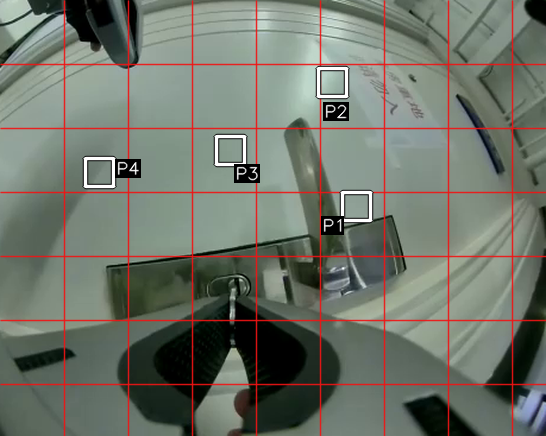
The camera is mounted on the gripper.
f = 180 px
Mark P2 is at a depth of 10.7 inches.
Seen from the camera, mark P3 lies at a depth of 8.0 inches.
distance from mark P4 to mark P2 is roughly 15.4 inches
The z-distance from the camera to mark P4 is 6.4 inches.
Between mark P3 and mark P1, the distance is 6.6 inches.
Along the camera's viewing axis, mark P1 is 8.7 inches out.
